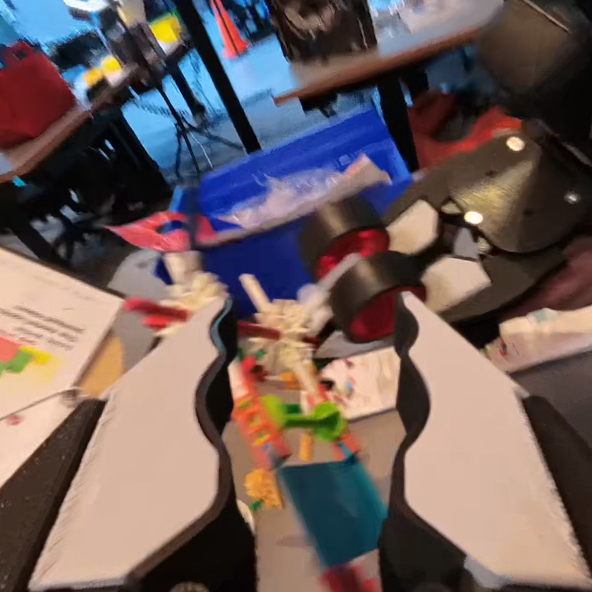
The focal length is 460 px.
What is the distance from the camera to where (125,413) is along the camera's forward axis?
0.088 metres

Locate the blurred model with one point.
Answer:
(305, 415)

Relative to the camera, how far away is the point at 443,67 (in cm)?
288.6

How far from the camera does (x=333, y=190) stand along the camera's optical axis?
435mm

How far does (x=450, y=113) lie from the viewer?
2048 mm

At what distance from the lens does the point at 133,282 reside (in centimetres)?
75.9

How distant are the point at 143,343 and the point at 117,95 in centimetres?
253.4

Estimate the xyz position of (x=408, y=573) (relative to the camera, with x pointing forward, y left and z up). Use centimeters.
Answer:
(7.0, -1.9, -4.5)

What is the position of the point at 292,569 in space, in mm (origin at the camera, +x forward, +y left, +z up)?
(310, 1, -196)

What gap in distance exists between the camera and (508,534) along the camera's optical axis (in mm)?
62

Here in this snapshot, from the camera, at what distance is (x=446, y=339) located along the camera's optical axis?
0.107 meters

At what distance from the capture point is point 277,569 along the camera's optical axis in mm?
315
